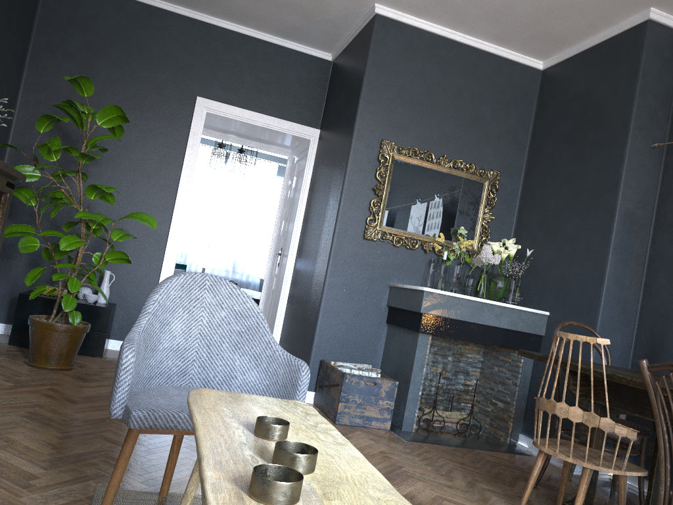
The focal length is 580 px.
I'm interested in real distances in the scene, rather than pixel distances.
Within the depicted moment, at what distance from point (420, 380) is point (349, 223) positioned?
126cm

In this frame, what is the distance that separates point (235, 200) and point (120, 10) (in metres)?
4.91

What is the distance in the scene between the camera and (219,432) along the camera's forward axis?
1056mm

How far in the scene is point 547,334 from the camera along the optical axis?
412cm

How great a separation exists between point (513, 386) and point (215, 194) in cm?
668

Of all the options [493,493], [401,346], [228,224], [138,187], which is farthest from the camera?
[228,224]

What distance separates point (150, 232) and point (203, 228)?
4.59 metres

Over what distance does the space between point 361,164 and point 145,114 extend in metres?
2.00

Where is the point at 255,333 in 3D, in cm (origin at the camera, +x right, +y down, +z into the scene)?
(-30, 26, 214)

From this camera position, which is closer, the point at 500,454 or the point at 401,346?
the point at 500,454

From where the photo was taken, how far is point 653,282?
12.2 ft

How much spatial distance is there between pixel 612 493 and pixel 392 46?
3343 millimetres

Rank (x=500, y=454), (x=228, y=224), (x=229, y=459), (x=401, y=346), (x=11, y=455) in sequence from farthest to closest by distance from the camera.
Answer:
(x=228, y=224)
(x=401, y=346)
(x=500, y=454)
(x=11, y=455)
(x=229, y=459)

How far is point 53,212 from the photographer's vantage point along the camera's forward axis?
3.69m

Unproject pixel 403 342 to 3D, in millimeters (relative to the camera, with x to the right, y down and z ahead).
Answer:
(476, 573, 4121)

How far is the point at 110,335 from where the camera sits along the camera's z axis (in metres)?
4.85

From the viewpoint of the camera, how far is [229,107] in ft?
17.0

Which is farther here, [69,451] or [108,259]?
[108,259]

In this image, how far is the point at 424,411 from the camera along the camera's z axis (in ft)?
13.7

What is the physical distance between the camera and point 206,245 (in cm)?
963

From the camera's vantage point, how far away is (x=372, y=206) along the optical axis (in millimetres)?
4363

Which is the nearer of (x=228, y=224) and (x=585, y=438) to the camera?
(x=585, y=438)

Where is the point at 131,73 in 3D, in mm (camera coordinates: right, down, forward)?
(-1747, -1603, 4958)
